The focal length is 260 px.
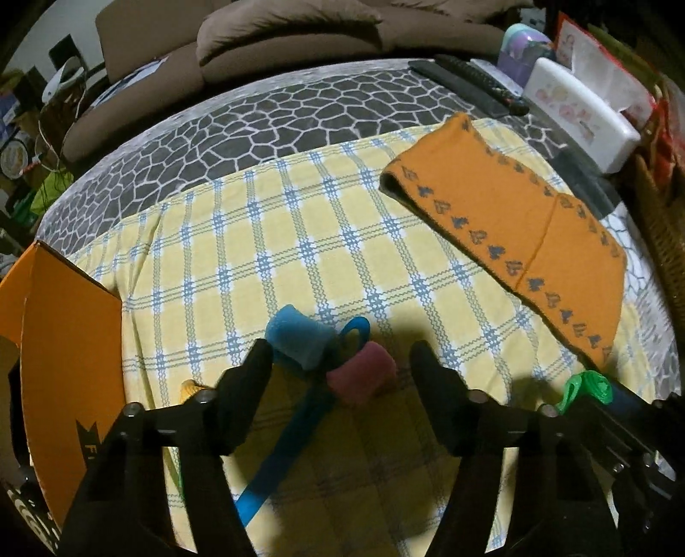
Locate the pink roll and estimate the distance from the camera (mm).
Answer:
(361, 373), 120 mm

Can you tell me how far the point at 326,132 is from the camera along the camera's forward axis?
8.85 inches

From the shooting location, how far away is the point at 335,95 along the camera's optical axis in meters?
0.260

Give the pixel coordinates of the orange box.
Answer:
[64, 343]

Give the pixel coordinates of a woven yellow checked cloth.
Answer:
(299, 240)

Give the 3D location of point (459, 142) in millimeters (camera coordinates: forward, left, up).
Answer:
(187, -101, 113)

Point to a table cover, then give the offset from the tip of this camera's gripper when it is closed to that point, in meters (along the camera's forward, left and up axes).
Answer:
(239,124), offset (0.114, 0.112, 0.203)

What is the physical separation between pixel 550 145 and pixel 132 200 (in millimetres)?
483

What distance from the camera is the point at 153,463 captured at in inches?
1.99

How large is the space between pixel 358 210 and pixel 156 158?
0.843 ft

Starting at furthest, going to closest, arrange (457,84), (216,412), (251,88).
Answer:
(251,88)
(457,84)
(216,412)

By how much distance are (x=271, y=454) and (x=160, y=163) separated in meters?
0.302

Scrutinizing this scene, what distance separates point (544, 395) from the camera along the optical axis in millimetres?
116

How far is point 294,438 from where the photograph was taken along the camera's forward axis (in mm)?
120

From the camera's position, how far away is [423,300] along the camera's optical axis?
15.1 cm

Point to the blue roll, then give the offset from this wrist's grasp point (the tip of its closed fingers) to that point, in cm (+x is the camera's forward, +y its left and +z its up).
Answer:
(295, 339), offset (-0.7, 2.1, 0.5)

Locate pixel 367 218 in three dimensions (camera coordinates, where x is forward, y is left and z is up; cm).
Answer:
(17.7, -1.9, 3.9)

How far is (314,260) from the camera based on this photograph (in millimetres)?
165

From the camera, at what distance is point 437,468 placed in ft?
0.353

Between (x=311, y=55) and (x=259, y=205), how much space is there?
69.6 cm

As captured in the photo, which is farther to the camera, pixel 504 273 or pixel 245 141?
pixel 245 141

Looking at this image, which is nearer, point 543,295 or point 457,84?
point 543,295
